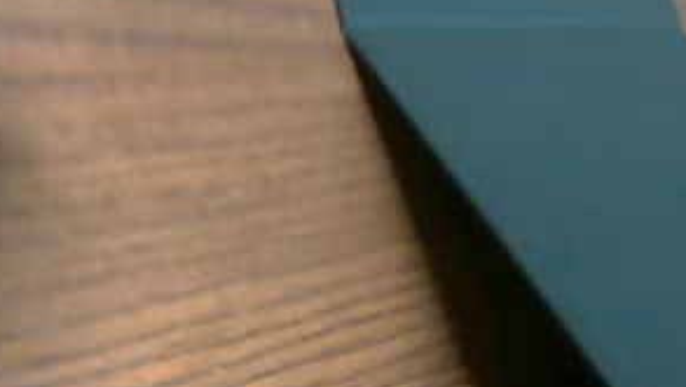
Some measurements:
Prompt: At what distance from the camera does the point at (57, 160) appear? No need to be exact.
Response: about 171mm

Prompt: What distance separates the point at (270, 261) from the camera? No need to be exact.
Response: about 201mm

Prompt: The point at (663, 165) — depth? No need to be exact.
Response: about 267mm

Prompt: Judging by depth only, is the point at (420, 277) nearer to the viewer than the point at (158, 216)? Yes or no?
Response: no

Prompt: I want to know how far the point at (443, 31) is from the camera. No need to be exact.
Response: about 266mm

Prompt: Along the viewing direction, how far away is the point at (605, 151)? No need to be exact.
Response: about 257mm

